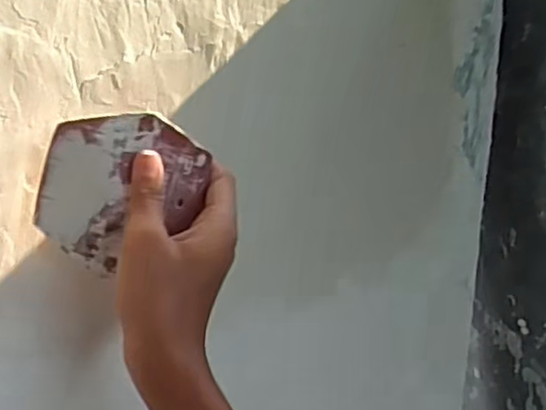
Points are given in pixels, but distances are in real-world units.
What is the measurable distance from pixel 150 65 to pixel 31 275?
0.519 feet

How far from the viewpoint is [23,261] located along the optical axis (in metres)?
0.40

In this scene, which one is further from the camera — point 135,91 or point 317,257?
point 317,257

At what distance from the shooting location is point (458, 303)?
0.73 metres

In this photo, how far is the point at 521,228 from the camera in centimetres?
80.2

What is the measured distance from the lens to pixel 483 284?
85.3cm

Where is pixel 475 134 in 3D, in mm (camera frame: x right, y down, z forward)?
(220, -77, 720)

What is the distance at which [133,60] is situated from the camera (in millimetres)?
428

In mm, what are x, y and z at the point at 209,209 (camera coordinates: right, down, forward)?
(-38, 3, 386)

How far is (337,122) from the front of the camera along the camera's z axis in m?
0.59

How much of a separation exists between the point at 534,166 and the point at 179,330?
56.1cm

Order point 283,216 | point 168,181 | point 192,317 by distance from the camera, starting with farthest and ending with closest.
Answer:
point 283,216 → point 168,181 → point 192,317

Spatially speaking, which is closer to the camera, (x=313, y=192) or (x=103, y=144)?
(x=103, y=144)

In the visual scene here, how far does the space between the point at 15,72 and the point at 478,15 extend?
49.6cm

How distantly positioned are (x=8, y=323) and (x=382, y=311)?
0.38 m

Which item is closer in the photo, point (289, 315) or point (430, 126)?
point (289, 315)

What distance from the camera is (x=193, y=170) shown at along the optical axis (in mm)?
401

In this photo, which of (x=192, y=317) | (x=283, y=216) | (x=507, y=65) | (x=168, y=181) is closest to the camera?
(x=192, y=317)

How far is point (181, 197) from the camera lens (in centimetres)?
40.0

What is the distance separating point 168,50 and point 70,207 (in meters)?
0.13

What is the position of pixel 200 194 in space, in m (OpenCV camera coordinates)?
(-0.045, -0.006, 0.402)

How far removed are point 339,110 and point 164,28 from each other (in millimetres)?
201

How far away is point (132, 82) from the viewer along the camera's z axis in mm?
430
